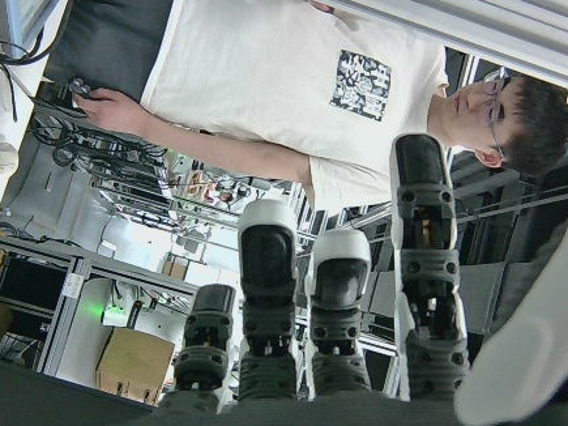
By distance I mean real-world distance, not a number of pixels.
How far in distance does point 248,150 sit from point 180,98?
0.18 meters

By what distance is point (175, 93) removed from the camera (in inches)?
48.47

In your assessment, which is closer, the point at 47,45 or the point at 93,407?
the point at 93,407

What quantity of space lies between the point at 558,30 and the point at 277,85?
81.6 cm

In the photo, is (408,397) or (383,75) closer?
(408,397)

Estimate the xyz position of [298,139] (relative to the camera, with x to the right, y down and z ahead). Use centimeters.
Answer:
(3.1, -15.7, 130.0)

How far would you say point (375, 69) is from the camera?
4.280 ft

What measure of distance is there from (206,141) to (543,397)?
1.24 metres

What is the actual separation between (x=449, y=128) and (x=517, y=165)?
16.5 centimetres

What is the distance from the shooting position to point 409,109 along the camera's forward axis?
1347 mm

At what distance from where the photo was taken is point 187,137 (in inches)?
50.46

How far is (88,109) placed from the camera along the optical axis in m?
1.22

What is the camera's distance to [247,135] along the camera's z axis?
1.31m

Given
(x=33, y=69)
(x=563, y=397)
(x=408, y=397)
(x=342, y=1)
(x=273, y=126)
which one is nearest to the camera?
(x=563, y=397)

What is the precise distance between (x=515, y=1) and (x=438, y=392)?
0.39 meters

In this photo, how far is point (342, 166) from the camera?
1353mm

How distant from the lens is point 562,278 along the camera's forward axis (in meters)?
0.10

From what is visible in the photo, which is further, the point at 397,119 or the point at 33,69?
the point at 397,119

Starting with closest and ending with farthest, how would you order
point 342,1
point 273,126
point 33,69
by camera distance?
point 342,1
point 33,69
point 273,126

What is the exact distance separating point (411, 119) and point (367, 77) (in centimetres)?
14.6

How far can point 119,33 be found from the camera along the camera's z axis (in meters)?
1.21

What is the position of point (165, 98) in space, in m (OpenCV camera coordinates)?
(-0.238, -0.229, 1.230)

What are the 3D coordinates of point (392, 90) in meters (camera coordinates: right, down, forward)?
(0.232, -0.261, 1.313)
